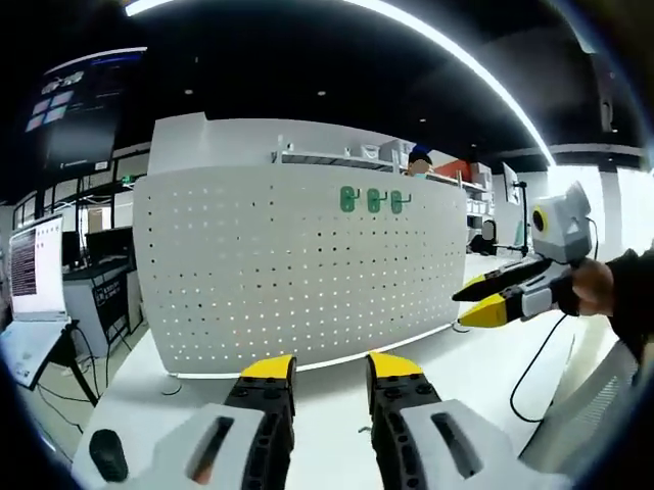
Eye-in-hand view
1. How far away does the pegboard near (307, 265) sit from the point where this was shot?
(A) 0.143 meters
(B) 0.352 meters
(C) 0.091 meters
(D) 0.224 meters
B
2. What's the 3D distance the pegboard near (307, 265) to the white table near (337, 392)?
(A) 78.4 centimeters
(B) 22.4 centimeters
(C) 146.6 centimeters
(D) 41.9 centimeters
B
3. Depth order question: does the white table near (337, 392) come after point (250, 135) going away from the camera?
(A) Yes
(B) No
B
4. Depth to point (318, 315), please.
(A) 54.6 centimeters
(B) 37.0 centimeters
B
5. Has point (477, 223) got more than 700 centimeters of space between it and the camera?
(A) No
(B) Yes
A
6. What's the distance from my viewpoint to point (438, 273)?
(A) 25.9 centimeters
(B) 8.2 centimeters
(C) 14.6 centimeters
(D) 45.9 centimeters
D
